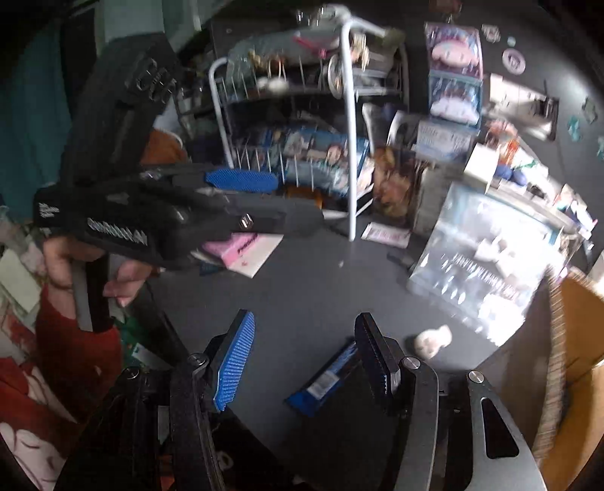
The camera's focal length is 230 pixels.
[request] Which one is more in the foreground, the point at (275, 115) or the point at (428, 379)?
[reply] The point at (428, 379)
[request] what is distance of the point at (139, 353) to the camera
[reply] 61.2 cm
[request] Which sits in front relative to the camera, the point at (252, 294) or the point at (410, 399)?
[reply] The point at (410, 399)
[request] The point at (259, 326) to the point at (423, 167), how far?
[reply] 35.6 cm
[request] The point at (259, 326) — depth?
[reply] 30.1 cm
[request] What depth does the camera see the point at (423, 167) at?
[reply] 32.8 cm
